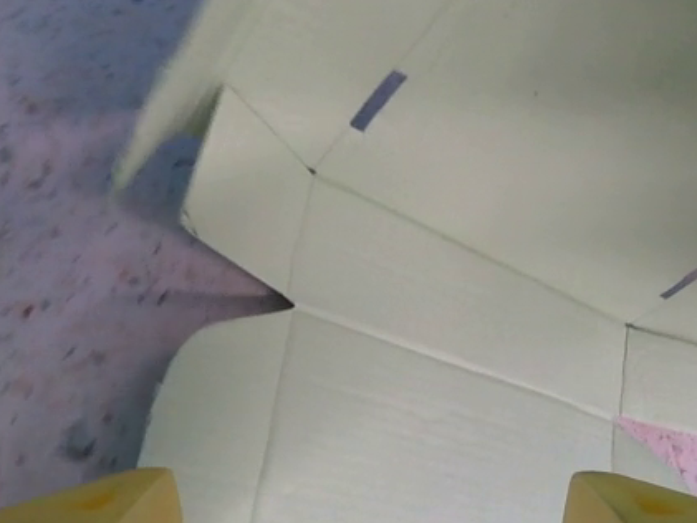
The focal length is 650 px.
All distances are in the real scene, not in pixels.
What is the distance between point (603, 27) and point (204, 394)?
0.136 m

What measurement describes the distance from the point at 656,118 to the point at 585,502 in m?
0.130

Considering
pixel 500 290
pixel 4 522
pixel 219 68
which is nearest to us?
pixel 4 522

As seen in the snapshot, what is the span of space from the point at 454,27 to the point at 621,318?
14.9cm

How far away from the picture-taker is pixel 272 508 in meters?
0.167

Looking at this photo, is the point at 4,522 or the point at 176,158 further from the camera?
the point at 176,158

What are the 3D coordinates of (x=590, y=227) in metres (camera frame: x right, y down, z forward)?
(0.080, -0.011, 0.212)

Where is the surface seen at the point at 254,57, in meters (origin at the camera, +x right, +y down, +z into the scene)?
(-0.023, -0.051, 0.162)

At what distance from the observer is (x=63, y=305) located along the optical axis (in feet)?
0.510

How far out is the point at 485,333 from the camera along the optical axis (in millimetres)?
218

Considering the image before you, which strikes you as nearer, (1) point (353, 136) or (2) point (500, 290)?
(1) point (353, 136)

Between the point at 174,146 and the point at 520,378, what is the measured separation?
136 mm

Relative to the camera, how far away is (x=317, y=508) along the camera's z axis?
173 millimetres

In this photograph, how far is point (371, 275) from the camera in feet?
0.656

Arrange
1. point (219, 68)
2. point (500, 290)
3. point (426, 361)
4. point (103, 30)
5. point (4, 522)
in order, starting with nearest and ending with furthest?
point (4, 522)
point (219, 68)
point (103, 30)
point (426, 361)
point (500, 290)

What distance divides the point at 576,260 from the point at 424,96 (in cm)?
9.1

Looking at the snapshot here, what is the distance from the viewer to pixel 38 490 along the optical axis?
14.2 centimetres

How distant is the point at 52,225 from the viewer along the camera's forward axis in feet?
0.522

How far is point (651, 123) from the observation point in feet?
0.589

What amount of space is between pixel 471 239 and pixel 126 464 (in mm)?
127

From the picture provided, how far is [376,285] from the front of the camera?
0.200 meters

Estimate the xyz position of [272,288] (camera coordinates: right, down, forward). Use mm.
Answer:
(-22, 8, 184)

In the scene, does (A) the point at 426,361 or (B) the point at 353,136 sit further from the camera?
(A) the point at 426,361
